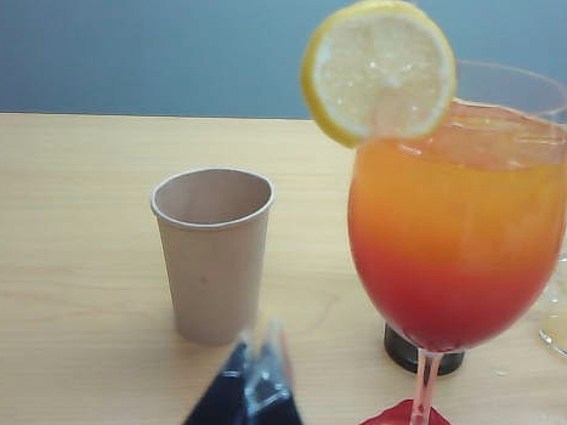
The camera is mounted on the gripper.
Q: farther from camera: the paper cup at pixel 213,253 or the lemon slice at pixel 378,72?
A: Farther: the paper cup
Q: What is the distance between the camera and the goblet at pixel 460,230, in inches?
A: About 6.7 in.
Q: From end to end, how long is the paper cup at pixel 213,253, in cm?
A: Looks like 11.1 cm.
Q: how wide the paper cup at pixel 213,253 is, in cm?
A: 6.2 cm
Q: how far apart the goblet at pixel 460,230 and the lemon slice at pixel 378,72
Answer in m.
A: Around 0.057 m, point to point.
